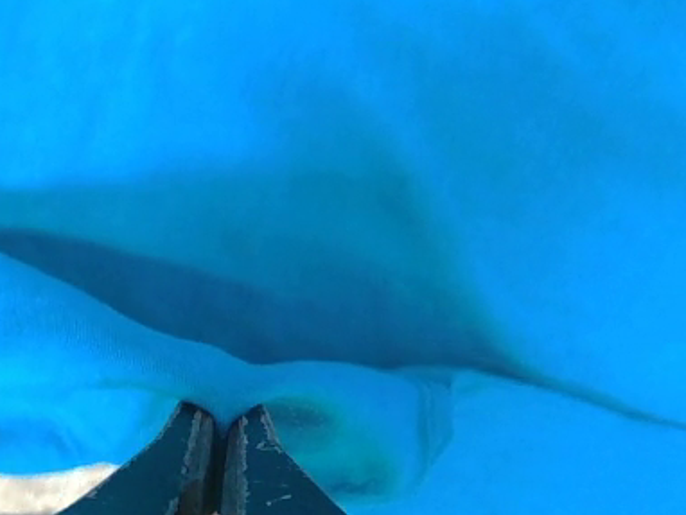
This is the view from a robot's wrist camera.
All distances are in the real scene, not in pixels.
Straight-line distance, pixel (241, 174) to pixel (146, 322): 6 cm.
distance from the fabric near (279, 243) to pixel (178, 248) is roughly 3 cm
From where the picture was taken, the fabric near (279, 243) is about 22 cm away.
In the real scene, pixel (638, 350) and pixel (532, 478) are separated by 6 cm, point to point.
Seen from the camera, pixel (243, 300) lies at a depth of 22 cm.
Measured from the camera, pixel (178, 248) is 21 cm away.
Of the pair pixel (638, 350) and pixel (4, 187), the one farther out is pixel (638, 350).
